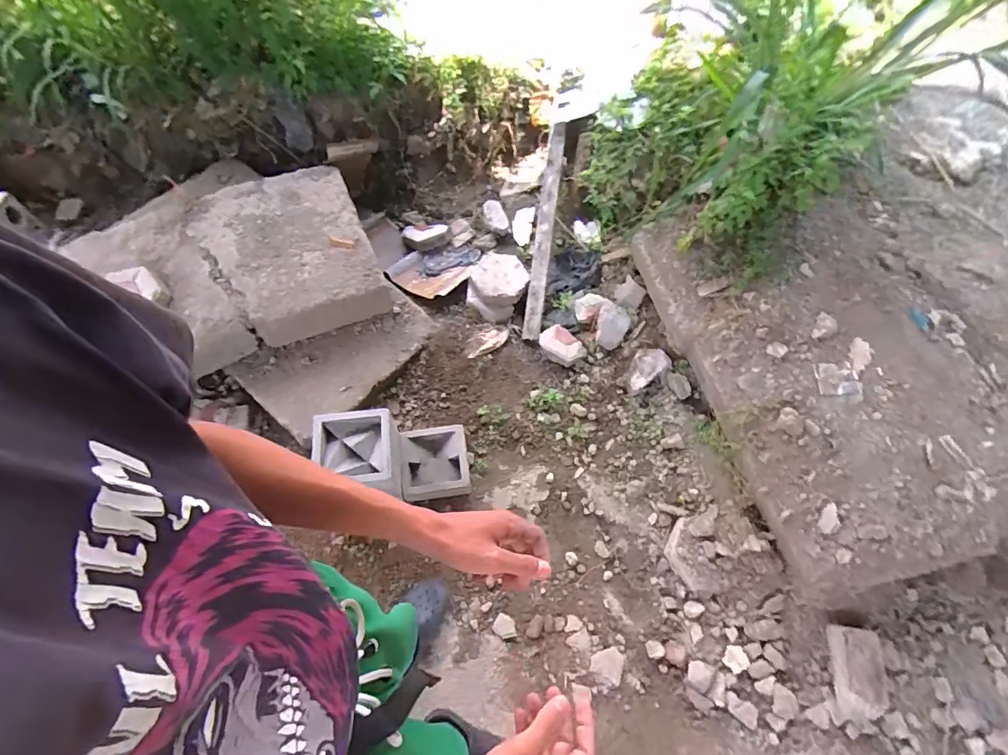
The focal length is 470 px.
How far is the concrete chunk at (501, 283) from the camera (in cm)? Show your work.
Edge pixels: (497, 253), (497, 323)
Real size: about 26.4 cm
Size in pixels = 323 - 253 = 70 px
Depth = focal length * real size / size in pixels = 470 * 26.4 / 70 = 177.3 cm
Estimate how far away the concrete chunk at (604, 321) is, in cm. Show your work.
Edge pixels: (581, 295), (620, 343)
Real size: about 22.7 cm
Size in pixels = sqrt((620 - 581)^2 + (343 - 295)^2) = 62 px
Depth = focal length * real size / size in pixels = 470 * 22.7 / 62 = 172.1 cm
